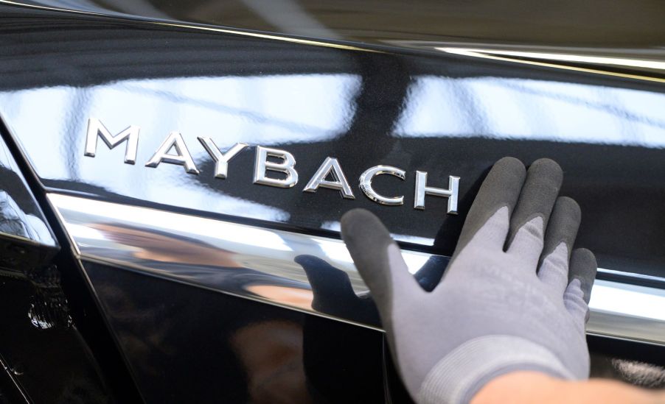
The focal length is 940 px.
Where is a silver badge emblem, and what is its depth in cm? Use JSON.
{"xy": [270, 165], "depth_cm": 55.2}
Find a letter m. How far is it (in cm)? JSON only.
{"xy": [111, 139], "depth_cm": 54.2}
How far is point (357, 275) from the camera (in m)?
0.551
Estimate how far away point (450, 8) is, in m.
0.604
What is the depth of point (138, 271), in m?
0.541
